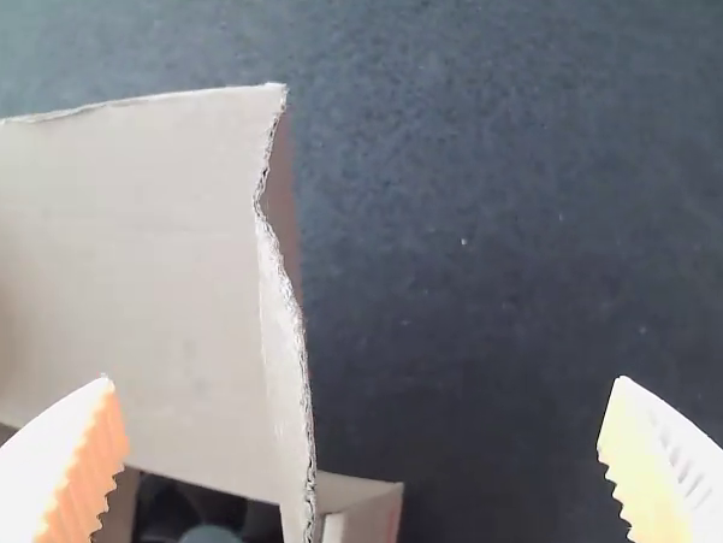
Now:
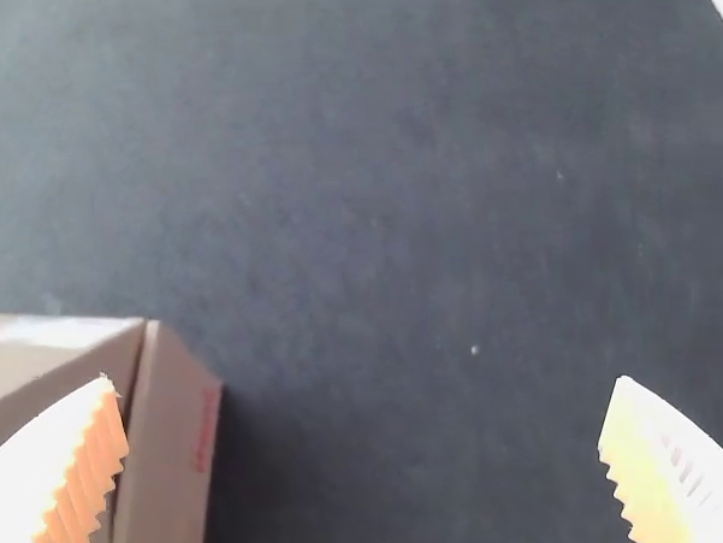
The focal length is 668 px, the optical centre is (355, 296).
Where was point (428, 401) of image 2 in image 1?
out of view
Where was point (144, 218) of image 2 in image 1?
[314, 240]
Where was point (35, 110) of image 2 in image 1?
[146, 24]
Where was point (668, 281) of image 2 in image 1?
out of view
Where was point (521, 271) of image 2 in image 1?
out of view
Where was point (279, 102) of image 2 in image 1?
[515, 82]
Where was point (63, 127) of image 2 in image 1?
[186, 58]
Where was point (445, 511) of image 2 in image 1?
out of view
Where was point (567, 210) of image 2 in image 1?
out of view
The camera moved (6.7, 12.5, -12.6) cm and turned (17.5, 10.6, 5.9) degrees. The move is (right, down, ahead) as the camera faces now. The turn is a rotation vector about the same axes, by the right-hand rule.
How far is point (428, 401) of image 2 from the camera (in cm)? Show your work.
Match in image 1: out of view, so can't triangulate
Estimated depth ≈ 33.7 cm
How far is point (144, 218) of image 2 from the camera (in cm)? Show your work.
Match in image 1: (314, 240)
Lens distortion: too large to triangulate
Estimated depth ≈ 42.4 cm
